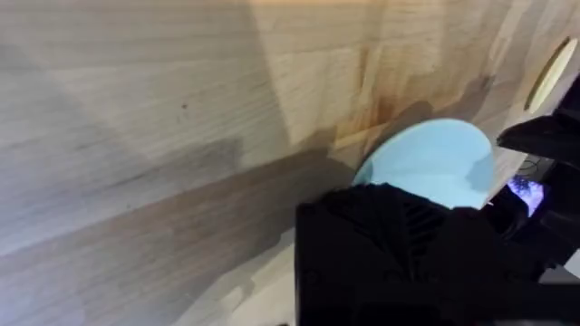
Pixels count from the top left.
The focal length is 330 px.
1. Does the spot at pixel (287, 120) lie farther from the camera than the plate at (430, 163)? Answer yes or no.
No
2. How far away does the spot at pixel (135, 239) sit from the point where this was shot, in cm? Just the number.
11
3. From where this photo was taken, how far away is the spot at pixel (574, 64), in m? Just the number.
0.66
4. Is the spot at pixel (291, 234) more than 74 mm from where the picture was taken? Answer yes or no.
Yes
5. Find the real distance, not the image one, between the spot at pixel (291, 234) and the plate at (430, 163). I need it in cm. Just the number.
11
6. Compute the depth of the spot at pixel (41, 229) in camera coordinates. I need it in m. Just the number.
0.09
